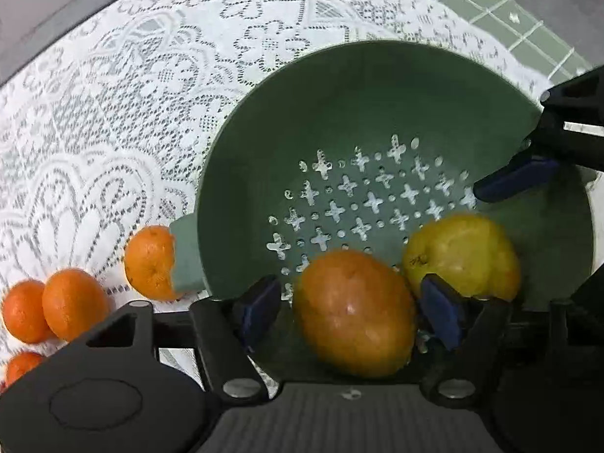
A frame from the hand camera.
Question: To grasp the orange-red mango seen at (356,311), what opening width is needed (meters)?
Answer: approximately 0.062 meters

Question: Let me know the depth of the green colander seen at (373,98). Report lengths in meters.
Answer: approximately 0.226 meters

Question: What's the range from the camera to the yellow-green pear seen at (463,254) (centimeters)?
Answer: approximately 18.0 centimeters

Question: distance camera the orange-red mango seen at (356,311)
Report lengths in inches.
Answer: approximately 5.8 inches

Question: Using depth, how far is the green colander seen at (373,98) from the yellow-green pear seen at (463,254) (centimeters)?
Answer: approximately 11.1 centimeters

